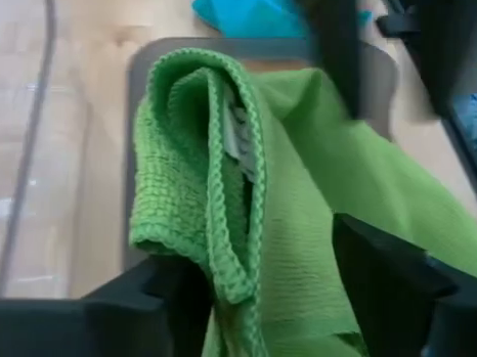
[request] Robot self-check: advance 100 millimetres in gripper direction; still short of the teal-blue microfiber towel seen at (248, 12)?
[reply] Yes.
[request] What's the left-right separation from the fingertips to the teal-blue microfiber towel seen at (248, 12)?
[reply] 7 millimetres to the left.
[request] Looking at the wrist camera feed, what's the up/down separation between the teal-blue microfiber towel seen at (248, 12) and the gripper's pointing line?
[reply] 87 millimetres up.
